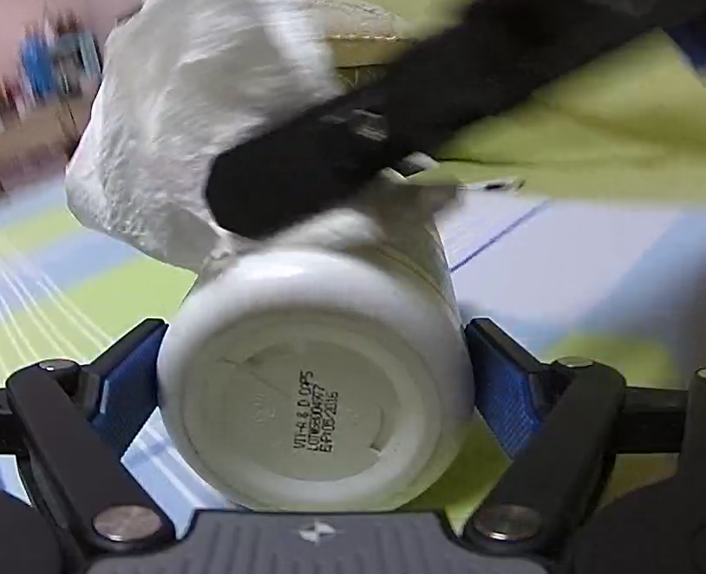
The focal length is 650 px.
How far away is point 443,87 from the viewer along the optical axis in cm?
11.7

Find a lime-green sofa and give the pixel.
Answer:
[624,102]

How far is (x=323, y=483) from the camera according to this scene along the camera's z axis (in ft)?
0.465

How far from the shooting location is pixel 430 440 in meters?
0.135

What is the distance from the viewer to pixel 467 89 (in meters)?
0.116

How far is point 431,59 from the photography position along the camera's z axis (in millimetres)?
117

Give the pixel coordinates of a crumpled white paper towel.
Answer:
[199,102]
